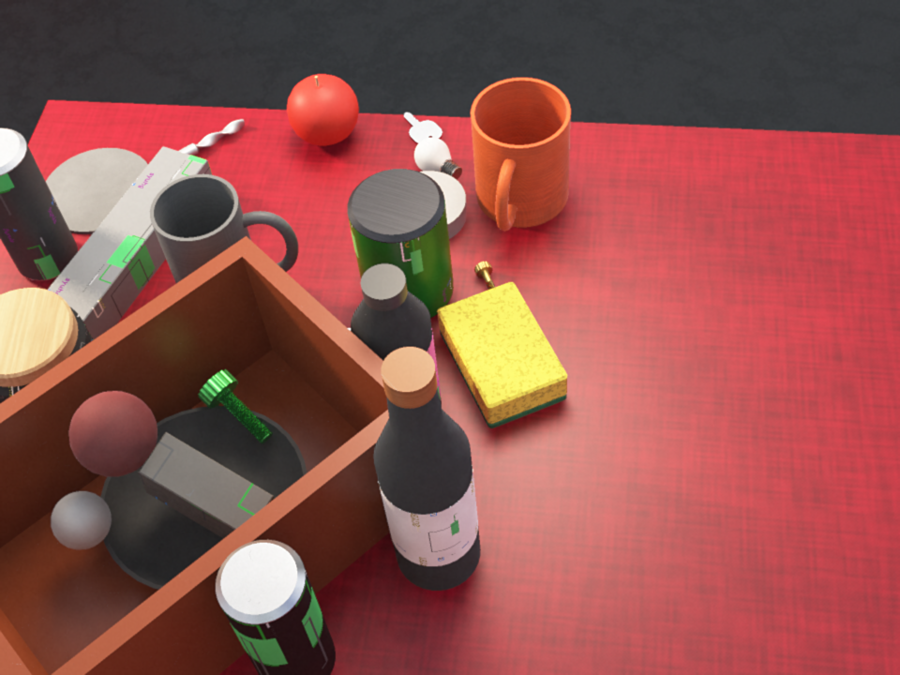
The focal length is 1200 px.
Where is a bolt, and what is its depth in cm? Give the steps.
Pixel: (224, 395)
Edge pixels: (209, 380), (268, 439)
Size in the image = √((268 − 209)² + (439 − 380)²) = 83 px
Physical size ≈ 6.1 cm
Depth = focal length × physical size ÷ size in the image = 1200 × 6.1 ÷ 83 = 88.2 cm
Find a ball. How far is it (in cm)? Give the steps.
Pixel: (81, 520)
Edge pixels: (51, 520), (111, 520)
Size in the image = 111 − 51 = 60 px
Physical size ≈ 3.9 cm
Depth = focal length × physical size ÷ size in the image = 1200 × 3.9 ÷ 60 = 78.0 cm
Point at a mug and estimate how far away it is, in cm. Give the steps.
Pixel: (521, 167)
Edge pixels: (518, 78), (528, 226)
Size in the image = √((528 − 518)² + (226 − 78)²) = 148 px
Physical size ≈ 12.3 cm
Depth = focal length × physical size ÷ size in the image = 1200 × 12.3 ÷ 148 = 99.7 cm
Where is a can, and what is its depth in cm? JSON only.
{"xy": [30, 214], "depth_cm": 95.3}
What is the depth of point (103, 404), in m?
0.78
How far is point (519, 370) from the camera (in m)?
0.89
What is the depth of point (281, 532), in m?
0.75
